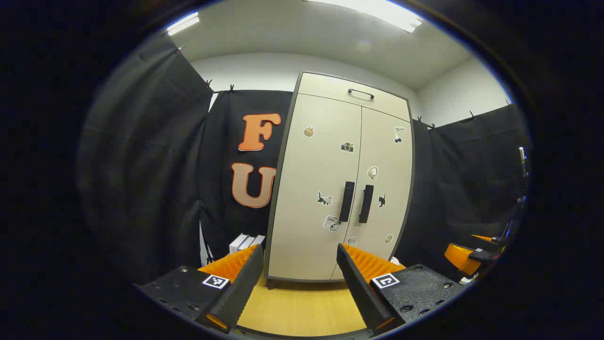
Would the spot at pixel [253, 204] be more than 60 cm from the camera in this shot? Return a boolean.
true
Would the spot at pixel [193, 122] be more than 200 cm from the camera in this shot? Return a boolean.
false
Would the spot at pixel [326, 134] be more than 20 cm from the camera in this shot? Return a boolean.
true
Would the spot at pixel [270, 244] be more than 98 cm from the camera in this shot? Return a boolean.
false
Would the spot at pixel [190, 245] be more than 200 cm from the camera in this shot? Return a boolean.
false
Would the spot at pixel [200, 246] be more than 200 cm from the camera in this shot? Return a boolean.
false
